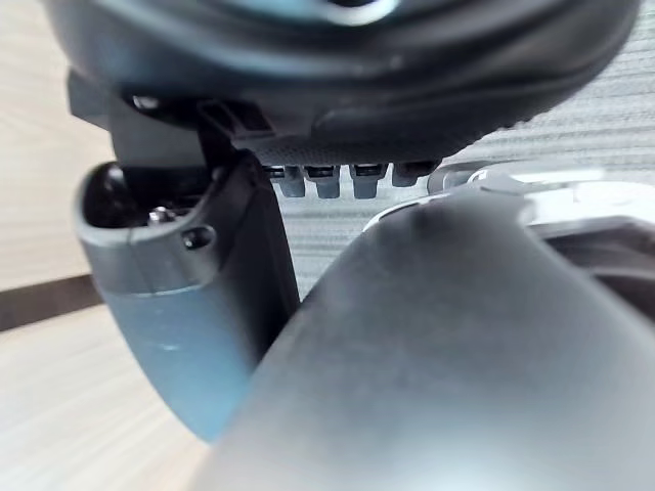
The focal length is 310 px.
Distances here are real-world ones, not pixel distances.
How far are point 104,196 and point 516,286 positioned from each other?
3.37 inches

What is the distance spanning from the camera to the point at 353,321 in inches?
2.79

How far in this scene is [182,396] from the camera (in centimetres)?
6.1

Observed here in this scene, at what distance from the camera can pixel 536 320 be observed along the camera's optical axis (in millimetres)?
70

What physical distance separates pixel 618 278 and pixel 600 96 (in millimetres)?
489

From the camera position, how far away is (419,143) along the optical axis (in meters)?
0.068

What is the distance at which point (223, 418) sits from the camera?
0.211ft

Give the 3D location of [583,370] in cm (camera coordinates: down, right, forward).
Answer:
(2.5, 5.1, 6.3)

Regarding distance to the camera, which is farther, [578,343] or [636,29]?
[636,29]

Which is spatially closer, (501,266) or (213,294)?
(213,294)

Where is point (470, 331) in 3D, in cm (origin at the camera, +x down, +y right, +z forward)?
(1.7, 2.8, 6.3)

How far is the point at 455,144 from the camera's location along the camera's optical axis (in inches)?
2.84

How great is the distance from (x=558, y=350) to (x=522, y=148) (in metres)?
0.541

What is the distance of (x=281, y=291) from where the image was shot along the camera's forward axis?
6.5cm

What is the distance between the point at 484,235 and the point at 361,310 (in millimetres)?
55

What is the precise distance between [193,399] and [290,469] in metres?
0.026

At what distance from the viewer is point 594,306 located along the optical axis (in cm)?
6.9

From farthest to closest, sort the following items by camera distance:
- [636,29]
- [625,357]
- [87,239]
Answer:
[636,29], [625,357], [87,239]

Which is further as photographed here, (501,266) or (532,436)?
(501,266)

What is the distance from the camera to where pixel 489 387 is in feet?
0.172

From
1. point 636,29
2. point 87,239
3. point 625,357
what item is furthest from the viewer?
point 636,29

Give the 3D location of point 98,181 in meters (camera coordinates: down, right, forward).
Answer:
(-0.012, -0.041, 0.054)

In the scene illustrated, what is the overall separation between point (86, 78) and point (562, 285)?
0.339 feet
